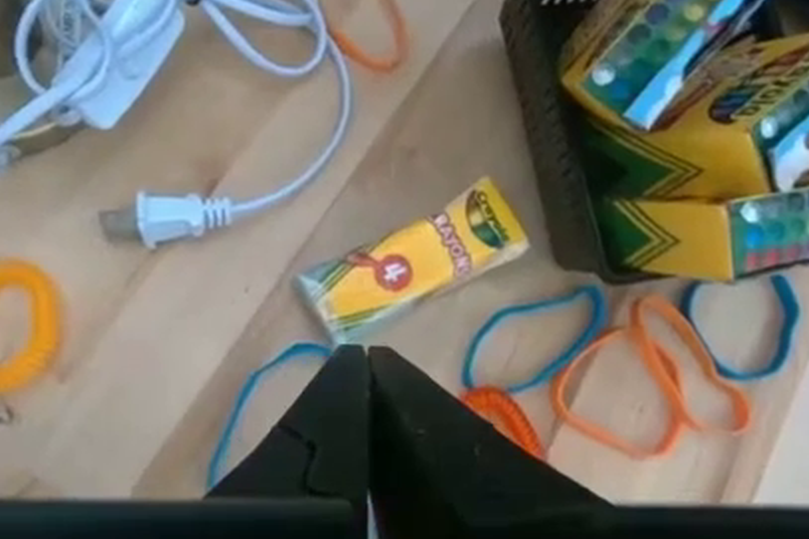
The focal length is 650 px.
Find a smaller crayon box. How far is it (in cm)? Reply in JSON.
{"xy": [416, 267], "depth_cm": 26.6}
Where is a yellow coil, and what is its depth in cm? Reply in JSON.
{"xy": [0, 329], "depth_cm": 26.0}
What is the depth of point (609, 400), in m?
0.287
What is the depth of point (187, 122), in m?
0.291
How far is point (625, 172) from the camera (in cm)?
25.6
